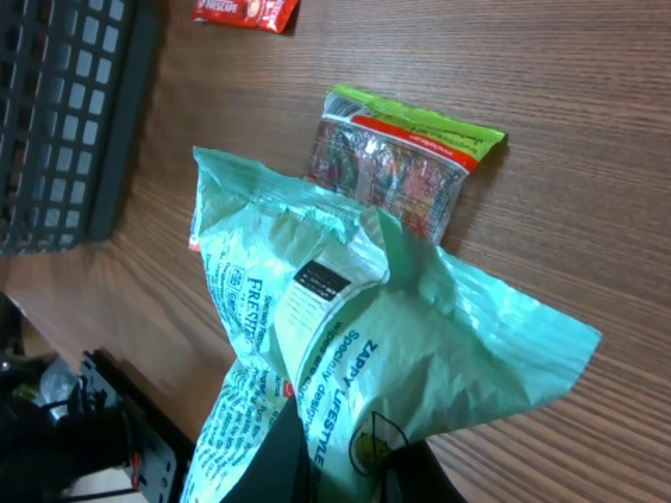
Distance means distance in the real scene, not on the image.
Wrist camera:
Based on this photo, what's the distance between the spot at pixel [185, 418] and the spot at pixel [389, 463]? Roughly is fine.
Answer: roughly 18 inches
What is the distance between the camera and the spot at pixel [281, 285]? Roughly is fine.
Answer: roughly 4 inches
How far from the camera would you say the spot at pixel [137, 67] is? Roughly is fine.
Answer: roughly 22 inches
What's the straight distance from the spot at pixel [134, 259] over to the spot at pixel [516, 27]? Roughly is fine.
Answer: roughly 19 inches
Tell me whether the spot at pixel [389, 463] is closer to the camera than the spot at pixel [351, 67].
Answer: yep
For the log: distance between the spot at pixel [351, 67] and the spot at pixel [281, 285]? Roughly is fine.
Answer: roughly 12 inches
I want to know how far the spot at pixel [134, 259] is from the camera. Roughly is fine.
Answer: roughly 22 inches
